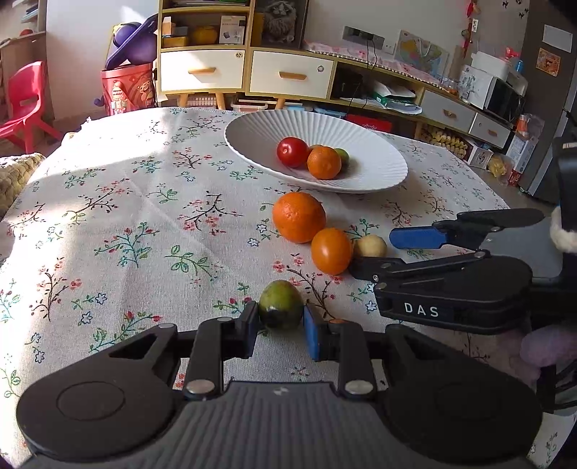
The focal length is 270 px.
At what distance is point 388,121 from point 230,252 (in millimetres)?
1445

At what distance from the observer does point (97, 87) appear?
1.019 metres

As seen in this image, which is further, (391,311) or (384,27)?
(384,27)

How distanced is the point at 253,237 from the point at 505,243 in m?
0.185

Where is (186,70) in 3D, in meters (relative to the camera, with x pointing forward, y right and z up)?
(0.903, -0.394, 0.739)

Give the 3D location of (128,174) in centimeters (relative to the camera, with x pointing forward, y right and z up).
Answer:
(25.7, -16.9, 8.0)

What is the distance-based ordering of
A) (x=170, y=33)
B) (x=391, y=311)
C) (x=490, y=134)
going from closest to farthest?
(x=391, y=311), (x=170, y=33), (x=490, y=134)

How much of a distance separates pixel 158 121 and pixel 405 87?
1.396m

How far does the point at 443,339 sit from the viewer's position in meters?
0.164

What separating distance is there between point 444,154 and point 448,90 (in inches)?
45.13

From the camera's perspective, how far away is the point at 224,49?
868 millimetres

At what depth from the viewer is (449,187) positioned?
367mm

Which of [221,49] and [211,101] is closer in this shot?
[221,49]

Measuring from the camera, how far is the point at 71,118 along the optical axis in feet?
3.519

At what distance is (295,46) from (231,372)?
1434mm

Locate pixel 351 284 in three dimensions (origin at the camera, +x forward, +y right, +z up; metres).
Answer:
(0.198, 0.053, -0.028)

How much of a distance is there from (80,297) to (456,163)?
645 mm

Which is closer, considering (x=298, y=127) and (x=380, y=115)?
(x=298, y=127)

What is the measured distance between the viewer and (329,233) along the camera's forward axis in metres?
0.196

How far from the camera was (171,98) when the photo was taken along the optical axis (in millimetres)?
1124

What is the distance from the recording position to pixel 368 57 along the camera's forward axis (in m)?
1.019

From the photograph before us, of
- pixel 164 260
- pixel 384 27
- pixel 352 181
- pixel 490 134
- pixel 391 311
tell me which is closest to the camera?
pixel 391 311

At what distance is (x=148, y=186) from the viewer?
0.247 m
